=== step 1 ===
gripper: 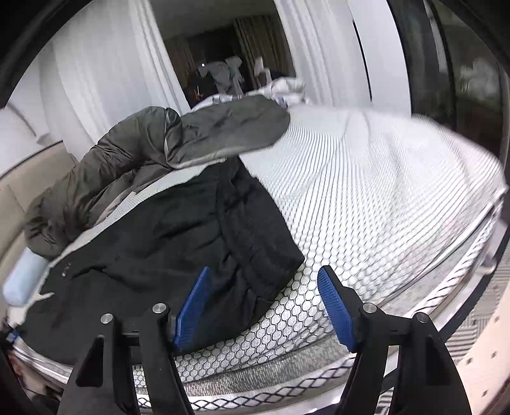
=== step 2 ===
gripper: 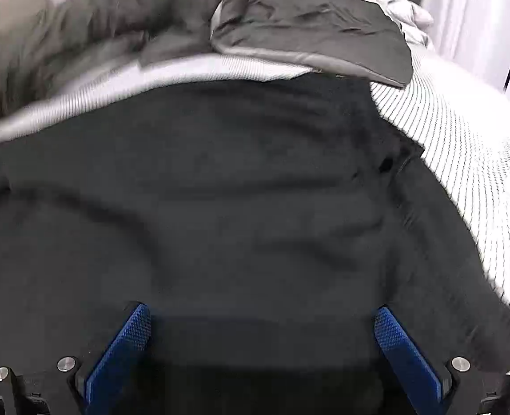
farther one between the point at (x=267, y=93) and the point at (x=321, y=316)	The point at (x=267, y=93)
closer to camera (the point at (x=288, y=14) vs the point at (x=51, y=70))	The point at (x=51, y=70)
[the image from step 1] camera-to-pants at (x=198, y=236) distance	27.9 centimetres
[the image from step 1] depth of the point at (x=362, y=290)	16.2 centimetres
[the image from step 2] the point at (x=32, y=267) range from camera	14.6 centimetres
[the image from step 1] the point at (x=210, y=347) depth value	15.9 centimetres
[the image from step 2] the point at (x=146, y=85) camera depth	45.4 centimetres
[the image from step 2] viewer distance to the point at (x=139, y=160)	22.1 centimetres
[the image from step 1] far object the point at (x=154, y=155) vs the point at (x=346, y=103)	The point at (x=346, y=103)
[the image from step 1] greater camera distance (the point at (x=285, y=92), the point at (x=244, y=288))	The point at (x=285, y=92)
